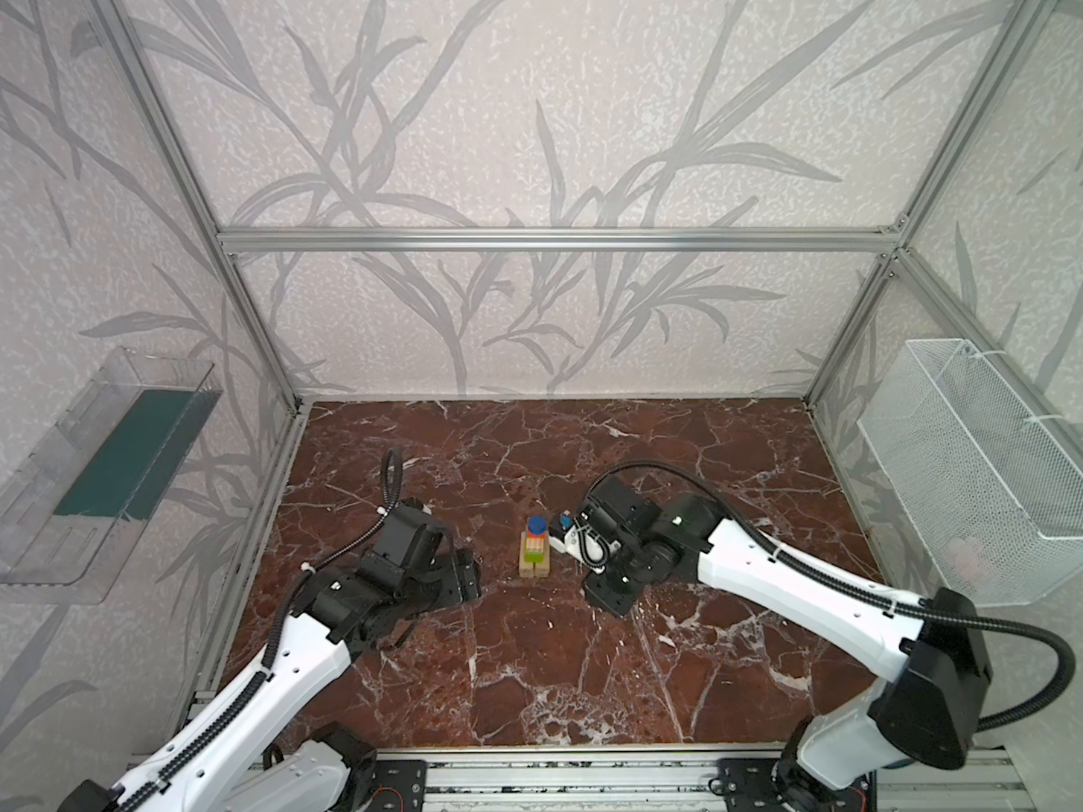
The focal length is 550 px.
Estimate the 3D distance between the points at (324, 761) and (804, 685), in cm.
69.7
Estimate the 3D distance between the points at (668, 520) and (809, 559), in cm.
13.2
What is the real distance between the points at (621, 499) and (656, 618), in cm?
38.9
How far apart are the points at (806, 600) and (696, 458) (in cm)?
68.0
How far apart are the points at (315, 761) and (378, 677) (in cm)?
23.8
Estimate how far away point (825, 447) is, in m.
1.201
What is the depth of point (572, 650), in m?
0.884
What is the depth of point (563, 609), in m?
0.927
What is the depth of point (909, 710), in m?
0.439
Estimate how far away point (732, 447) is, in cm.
116.8
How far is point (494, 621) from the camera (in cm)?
91.7
